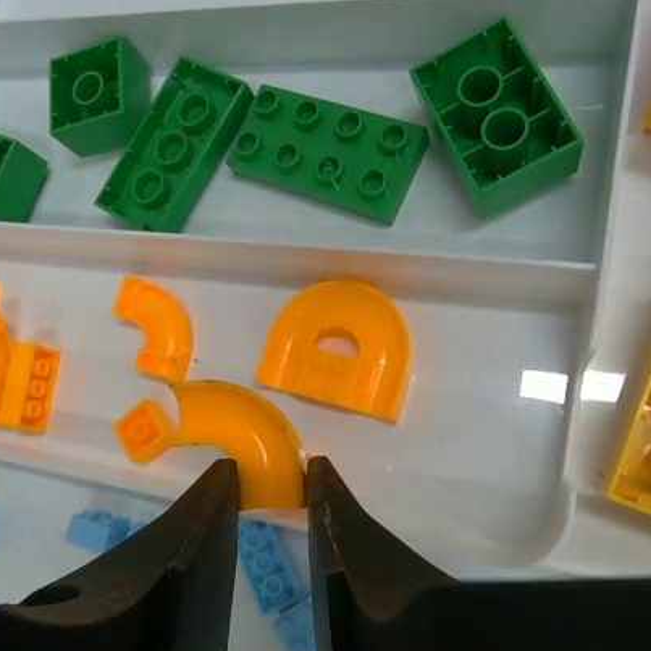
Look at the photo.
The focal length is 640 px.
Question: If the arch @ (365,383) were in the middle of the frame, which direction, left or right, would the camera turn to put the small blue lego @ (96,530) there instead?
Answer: left

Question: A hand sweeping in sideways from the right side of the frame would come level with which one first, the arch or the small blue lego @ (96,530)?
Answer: the arch

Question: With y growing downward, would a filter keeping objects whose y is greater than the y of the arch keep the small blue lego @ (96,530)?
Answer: yes

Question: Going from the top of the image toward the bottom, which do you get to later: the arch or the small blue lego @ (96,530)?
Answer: the small blue lego

